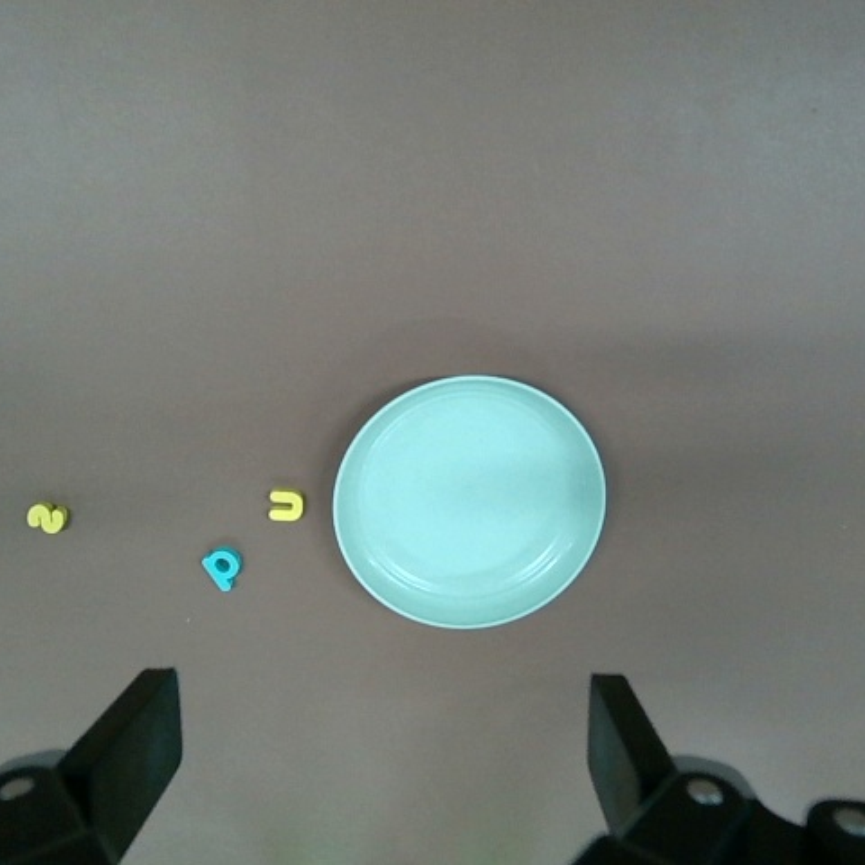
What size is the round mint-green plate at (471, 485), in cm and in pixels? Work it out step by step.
Physical size ≈ 19.6 cm
Edge pixels: (334, 502), (604, 502)
Size in pixels = 604 - 334 = 270 px
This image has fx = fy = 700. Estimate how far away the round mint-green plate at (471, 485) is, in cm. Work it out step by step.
Distance from the camera = focal length * physical size / size in pixels = 700 * 19.6 / 270 = 50.8 cm
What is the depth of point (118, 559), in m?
0.525
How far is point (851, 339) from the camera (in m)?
0.510
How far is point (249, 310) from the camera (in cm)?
47.8
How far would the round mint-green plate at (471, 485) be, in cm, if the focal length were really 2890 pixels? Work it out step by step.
Distance from the camera = focal length * physical size / size in pixels = 2890 * 19.6 / 270 = 209.8 cm
